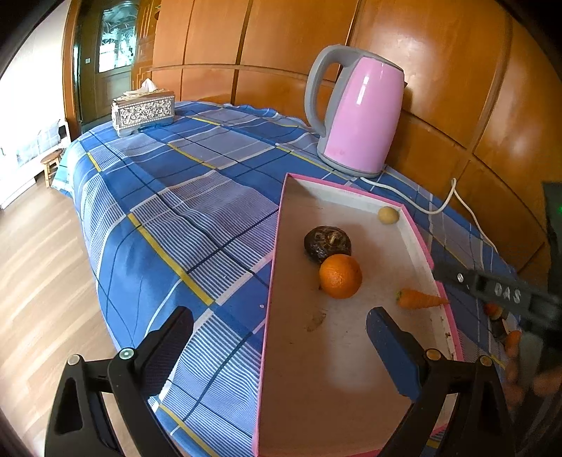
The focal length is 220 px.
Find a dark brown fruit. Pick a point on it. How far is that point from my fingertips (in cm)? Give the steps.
Where the fingertips would meet: pixel (278, 301), depth ~ 13.1 cm
Dark brown fruit: pixel (325, 242), depth ~ 20.2 cm
Forward = object depth - fingertip depth = 20.2 - 13.1 = 7.1 cm
Right of the fingertips ~ 4.4 cm
Down from the fingertips ~ -3.7 cm
Total distance = sqrt(forward**2 + right**2 + down**2) = sqrt(7.1**2 + 4.4**2 + (-3.7)**2) = 9.1 cm
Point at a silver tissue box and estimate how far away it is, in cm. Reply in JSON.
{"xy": [149, 108], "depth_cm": 38.5}
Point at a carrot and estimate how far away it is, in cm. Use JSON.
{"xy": [408, 298], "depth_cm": 17.9}
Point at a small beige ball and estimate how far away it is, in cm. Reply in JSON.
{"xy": [389, 214], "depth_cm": 27.4}
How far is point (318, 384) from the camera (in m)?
0.132
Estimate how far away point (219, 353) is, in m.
0.143
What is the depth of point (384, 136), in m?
0.326
